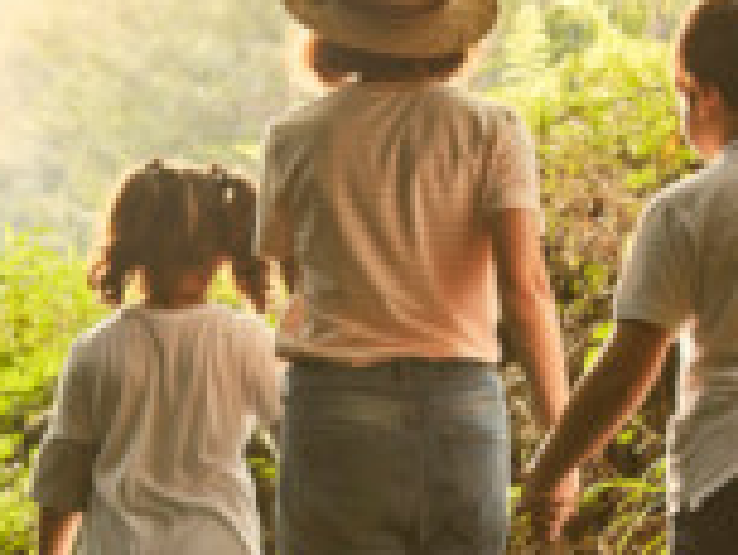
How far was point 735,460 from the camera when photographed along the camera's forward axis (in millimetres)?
3755

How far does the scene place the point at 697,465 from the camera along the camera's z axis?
151 inches

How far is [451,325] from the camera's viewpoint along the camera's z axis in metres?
4.16

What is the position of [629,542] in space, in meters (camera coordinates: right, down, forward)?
(0.77, 0.79, 6.64)

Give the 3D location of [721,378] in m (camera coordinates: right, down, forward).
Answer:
(0.59, 0.17, 3.83)

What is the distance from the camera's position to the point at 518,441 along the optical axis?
776 cm

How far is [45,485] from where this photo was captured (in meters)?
4.99

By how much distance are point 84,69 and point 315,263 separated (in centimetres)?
3699

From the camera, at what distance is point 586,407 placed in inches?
153

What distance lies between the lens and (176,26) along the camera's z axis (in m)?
39.9

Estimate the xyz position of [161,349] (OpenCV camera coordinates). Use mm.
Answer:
(-468, 163, 4913)

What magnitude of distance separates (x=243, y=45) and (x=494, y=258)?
114 feet

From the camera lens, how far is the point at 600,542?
6702 millimetres

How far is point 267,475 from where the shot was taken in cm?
885

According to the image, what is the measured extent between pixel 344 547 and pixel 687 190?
0.89 metres
